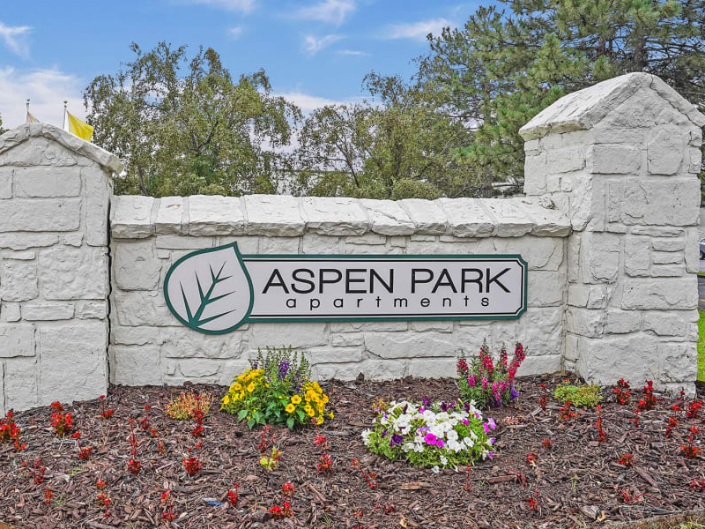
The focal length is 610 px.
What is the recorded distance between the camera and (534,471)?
311cm

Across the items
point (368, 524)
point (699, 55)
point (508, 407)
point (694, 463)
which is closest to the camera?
point (368, 524)

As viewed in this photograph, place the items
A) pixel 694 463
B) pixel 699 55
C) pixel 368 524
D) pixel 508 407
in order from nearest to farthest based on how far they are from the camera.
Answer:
pixel 368 524, pixel 694 463, pixel 508 407, pixel 699 55

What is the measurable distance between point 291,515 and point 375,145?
9204 millimetres

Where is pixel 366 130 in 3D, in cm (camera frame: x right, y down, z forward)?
(24, -244, 1117)

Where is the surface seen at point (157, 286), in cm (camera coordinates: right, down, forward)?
(-131, 14, 404)

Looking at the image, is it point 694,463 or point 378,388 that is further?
point 378,388

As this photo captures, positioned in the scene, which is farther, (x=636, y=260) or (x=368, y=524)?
(x=636, y=260)

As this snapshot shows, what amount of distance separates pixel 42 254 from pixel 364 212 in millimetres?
2110

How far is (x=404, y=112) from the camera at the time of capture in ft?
38.4

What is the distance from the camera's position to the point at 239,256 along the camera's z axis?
4079mm

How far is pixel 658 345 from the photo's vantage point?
4549 millimetres

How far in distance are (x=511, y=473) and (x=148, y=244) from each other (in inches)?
103

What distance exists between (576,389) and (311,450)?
1904 millimetres

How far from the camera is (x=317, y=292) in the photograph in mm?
4213

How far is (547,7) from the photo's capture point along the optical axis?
12.8m

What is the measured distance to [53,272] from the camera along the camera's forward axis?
3.73 m

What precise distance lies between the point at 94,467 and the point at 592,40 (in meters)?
12.1

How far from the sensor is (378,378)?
438cm

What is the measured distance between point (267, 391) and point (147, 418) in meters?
0.73

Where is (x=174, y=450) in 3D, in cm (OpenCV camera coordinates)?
(-95, 99, 320)

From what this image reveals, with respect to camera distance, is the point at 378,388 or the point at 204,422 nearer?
the point at 204,422

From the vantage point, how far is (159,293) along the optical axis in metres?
4.05
